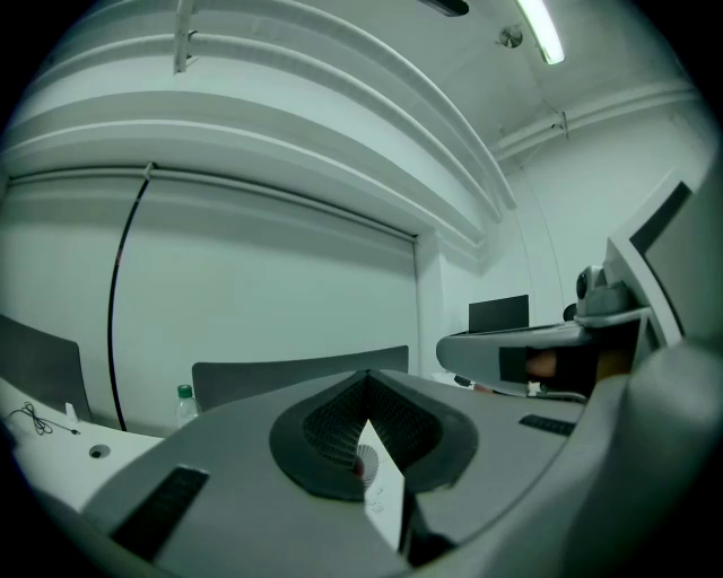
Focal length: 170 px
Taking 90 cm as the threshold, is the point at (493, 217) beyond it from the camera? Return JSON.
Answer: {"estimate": true}
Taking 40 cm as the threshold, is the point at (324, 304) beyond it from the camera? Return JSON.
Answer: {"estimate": true}
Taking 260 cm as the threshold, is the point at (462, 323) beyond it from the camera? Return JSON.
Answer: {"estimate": false}
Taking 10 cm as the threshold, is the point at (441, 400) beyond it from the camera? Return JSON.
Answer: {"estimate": false}
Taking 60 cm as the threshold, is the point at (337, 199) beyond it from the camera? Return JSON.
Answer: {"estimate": true}
